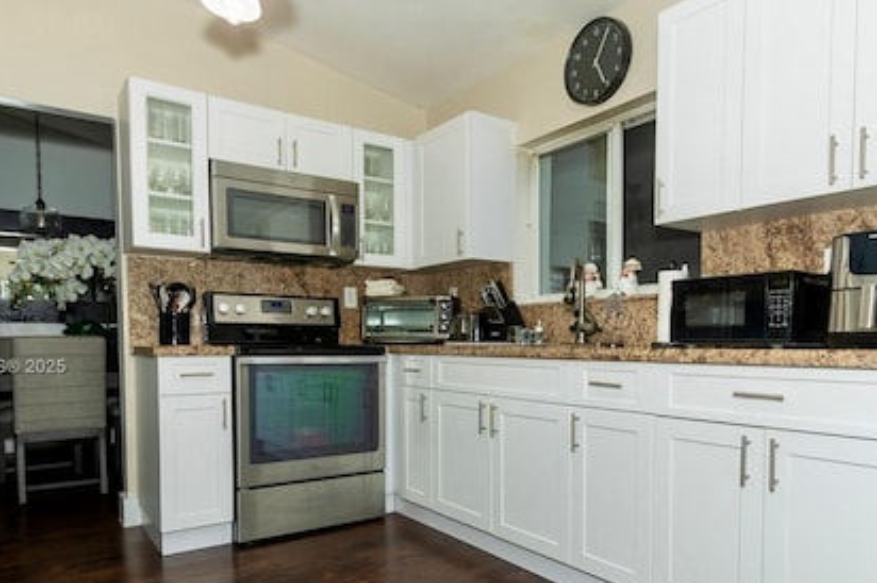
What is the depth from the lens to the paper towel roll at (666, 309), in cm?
260.5
